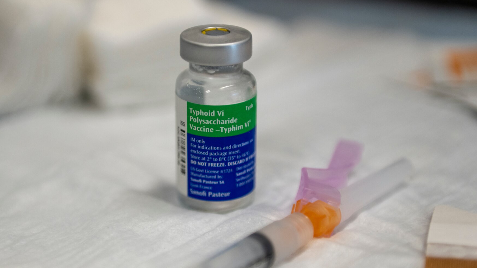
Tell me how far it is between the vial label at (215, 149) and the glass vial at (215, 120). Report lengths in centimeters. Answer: My estimate is 0.9 cm.
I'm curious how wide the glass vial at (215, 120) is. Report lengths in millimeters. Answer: 22 mm or so.
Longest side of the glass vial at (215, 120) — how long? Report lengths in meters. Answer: That's around 0.052 m.
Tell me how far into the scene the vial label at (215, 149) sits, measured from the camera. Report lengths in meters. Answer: I'd say 0.229 m.
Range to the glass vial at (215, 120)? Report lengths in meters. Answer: It's roughly 0.226 m from the lens.
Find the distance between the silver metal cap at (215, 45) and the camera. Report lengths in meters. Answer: That's 0.216 m.
